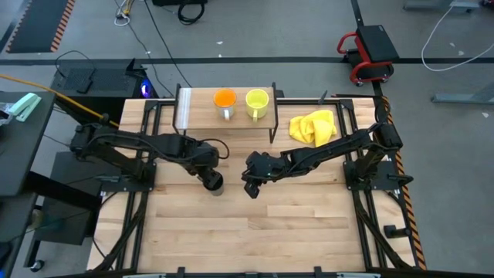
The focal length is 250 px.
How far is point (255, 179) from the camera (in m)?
0.830
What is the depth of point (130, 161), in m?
0.883
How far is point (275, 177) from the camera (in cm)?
80.0
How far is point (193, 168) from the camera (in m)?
0.791
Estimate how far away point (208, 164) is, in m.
0.728
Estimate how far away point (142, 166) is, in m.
0.929
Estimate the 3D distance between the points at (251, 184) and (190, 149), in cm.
22.6
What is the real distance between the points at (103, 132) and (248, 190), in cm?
44.7
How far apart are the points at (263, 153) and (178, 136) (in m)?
0.329
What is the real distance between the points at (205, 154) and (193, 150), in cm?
4.4
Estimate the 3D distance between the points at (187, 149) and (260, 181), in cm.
28.1
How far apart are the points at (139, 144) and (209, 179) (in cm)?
24.9
